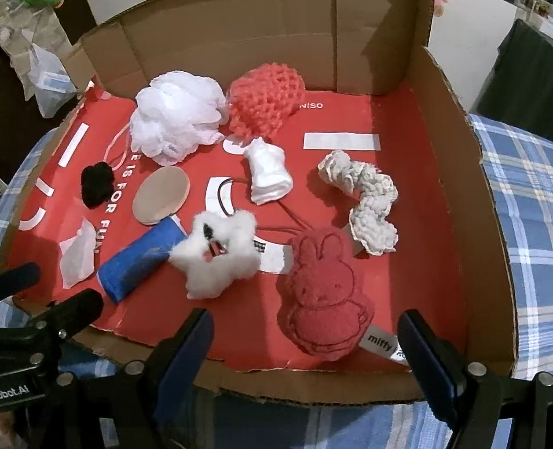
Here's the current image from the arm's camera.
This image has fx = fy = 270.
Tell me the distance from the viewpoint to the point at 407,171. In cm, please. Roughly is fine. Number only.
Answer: 18
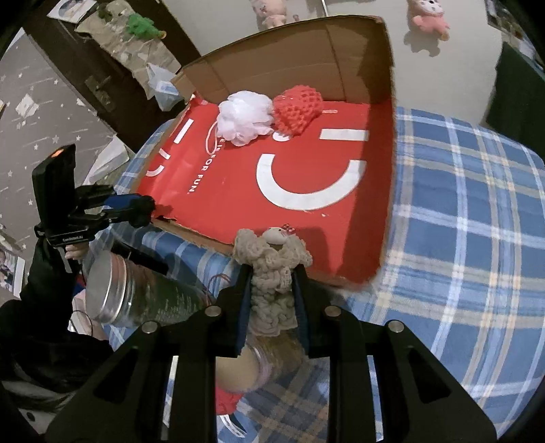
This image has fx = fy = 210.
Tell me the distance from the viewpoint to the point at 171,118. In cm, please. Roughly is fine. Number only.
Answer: 111
